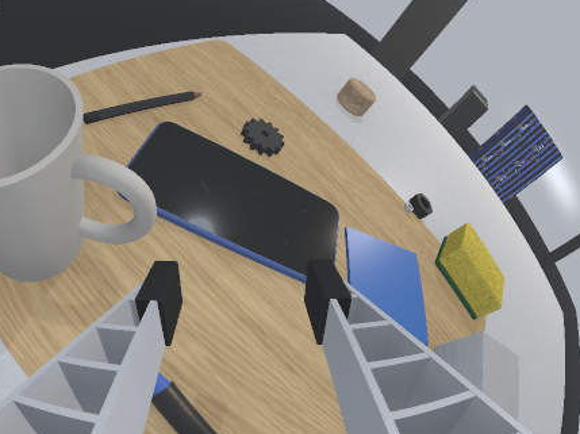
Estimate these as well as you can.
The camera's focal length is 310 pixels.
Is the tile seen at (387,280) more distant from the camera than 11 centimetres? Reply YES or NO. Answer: YES
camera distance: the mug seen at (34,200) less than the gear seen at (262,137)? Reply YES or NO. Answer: YES
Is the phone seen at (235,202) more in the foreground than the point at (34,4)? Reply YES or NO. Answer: YES
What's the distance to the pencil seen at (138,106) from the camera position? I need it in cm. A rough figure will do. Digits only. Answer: 21
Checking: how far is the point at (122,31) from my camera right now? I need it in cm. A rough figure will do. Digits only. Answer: 130
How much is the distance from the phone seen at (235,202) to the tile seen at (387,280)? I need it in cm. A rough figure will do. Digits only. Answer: 14
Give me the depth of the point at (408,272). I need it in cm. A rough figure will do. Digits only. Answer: 28
